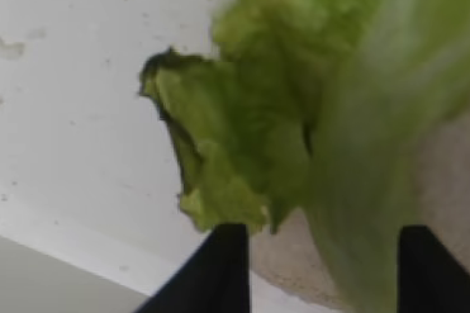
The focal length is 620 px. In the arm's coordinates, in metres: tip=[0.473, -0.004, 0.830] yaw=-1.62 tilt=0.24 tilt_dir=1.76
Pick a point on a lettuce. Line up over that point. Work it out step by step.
Lettuce: pixel (362, 28)
Going straight down, the gripper lands at: (369, 144)
Offset right in the image ~ 0.001 m
Offset up in the image ~ 0.040 m
Image right, in the arm's axes = (cos(yaw), sin(yaw)) = (cos(-1.62), sin(-1.62)) = (-0.049, -0.999)
Image up, in the arm's axes = (-sin(yaw), cos(yaw)) = (0.999, -0.049)
Move = offset right * image right + offset up * image up = 0.001 * (-0.049, -0.999) + 0.040 * (0.999, -0.049) = (0.040, -0.003) m
New position = tip + move = (0.473, -0.004) + (0.040, -0.003) = (0.513, -0.007) m
Distance to move = sqrt(0.040**2 + (-0.003)**2) = 0.040 m
Lined up to begin with (within 0.02 m)? 0.040 >= 0.02, so no
